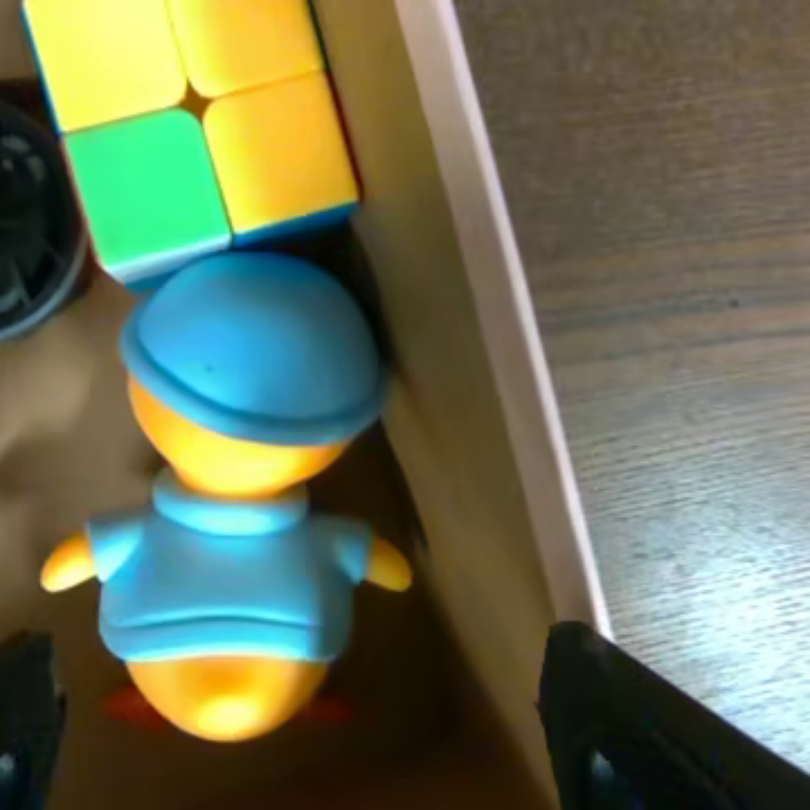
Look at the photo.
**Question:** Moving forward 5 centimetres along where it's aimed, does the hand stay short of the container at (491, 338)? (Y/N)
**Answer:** N.

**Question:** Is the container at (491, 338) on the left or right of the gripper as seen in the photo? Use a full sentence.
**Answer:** In this image, the container at (491, 338) sits on the gripper's right.

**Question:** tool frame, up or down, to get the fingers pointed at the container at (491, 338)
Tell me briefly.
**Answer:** You'd move up.

